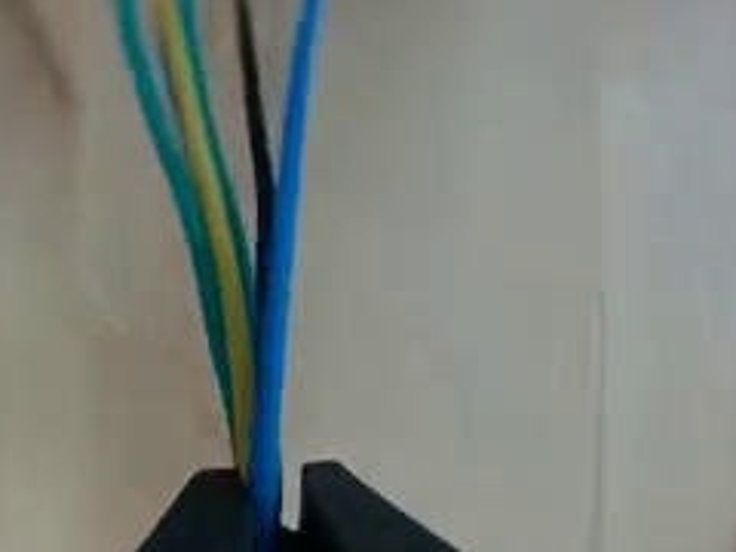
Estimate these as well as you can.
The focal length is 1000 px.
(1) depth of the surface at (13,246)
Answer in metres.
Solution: 0.238 m.
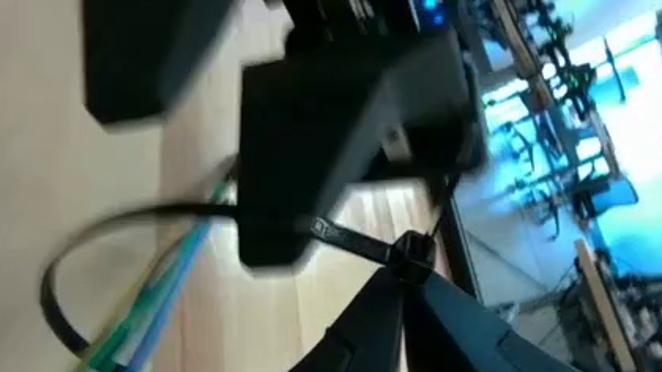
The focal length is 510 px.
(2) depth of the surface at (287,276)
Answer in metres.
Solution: 0.290 m.
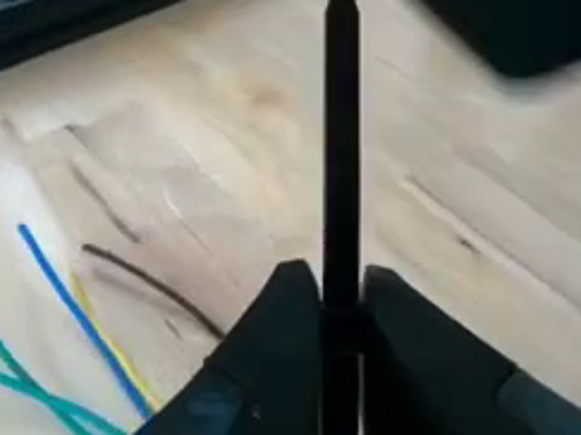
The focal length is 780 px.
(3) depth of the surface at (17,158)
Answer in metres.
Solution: 0.288 m.
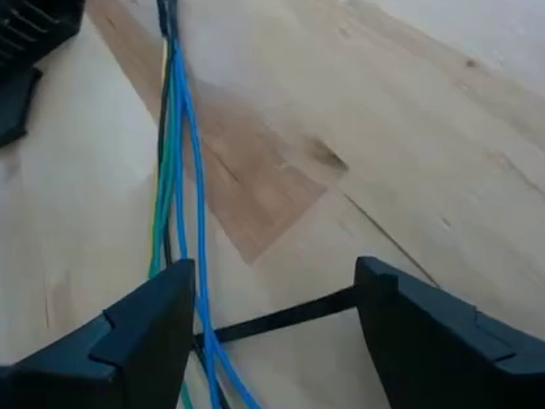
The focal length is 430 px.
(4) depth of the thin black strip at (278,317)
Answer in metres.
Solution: 0.130 m.
